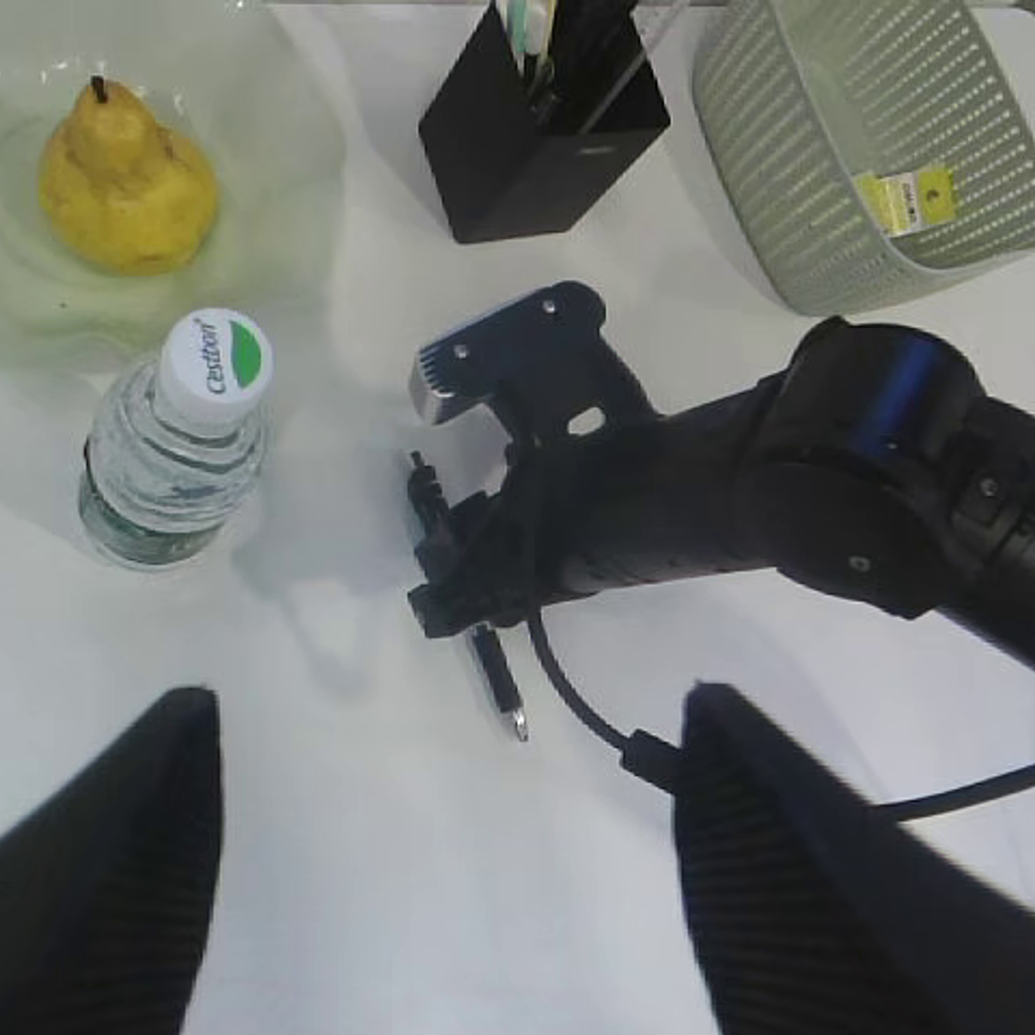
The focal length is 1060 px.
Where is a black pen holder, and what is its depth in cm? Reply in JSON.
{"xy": [540, 141], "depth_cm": 48.2}
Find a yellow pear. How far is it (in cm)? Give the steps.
Pixel: (126, 184)
Endpoints: (77, 252), (172, 130)
Size in pixels = sqrt((172 - 77)^2 + (252 - 130)^2) = 155 px
Actual size ≈ 6.7 cm
Depth = focal length * actual size / size in pixels = 1060 * 6.7 / 155 = 45.8 cm
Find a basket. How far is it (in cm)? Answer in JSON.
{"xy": [820, 130], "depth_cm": 56.2}
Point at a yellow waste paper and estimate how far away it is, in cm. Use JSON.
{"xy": [917, 197], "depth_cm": 66.1}
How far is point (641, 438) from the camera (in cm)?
34.4
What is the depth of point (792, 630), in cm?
57.8
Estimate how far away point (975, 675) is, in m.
0.62
